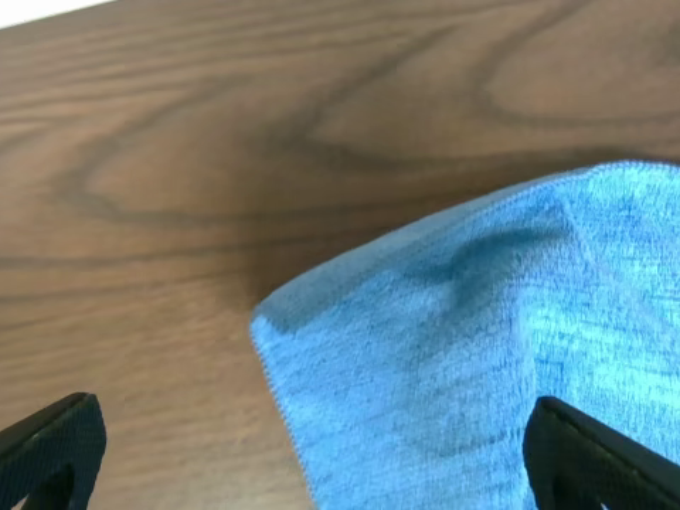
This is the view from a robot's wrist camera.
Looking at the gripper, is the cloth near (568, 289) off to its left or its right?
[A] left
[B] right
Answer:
[B] right
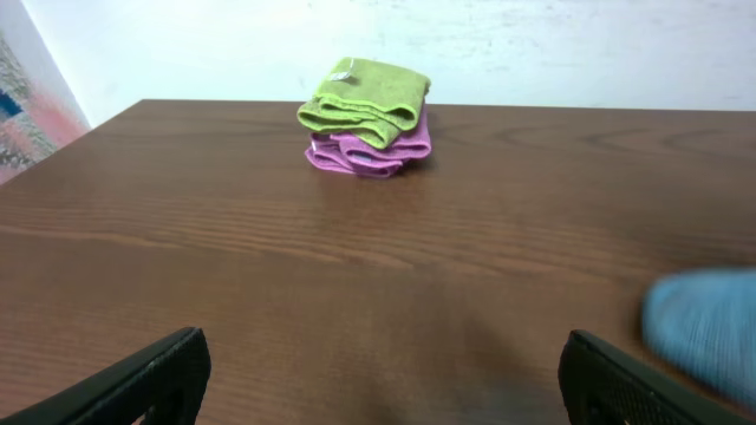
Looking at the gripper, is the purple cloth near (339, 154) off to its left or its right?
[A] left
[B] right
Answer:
[A] left
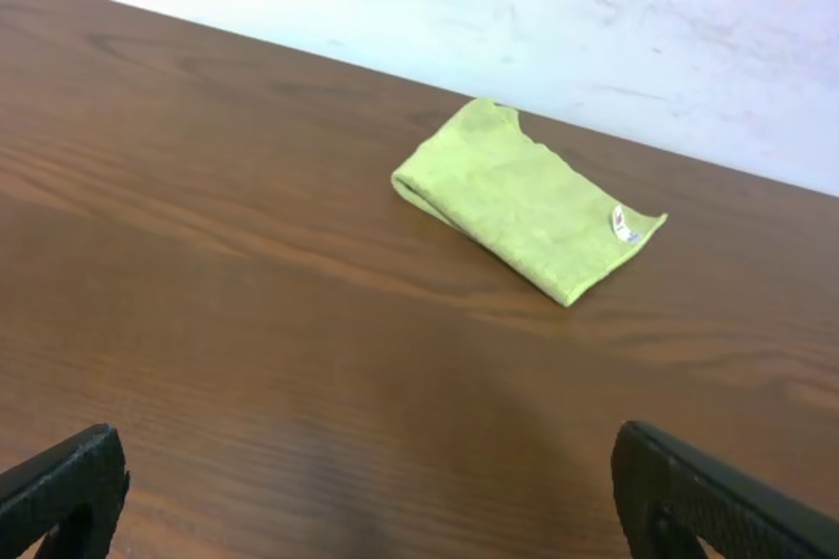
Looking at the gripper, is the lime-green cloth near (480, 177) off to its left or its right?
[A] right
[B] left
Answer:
[A] right
